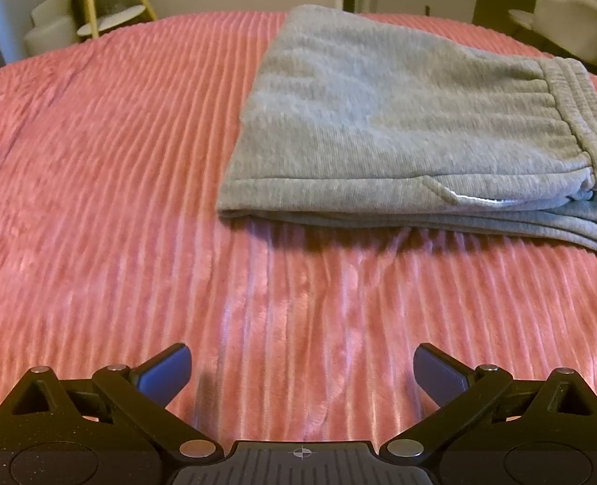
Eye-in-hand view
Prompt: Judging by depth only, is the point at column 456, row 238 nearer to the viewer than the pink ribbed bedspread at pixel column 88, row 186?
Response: Yes

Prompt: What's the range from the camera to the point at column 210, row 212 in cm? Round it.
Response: 25

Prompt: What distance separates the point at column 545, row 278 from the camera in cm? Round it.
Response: 21

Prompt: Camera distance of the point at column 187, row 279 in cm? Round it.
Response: 22

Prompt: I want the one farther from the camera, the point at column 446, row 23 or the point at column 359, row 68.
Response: point at column 446, row 23

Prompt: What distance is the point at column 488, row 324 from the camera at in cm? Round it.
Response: 19

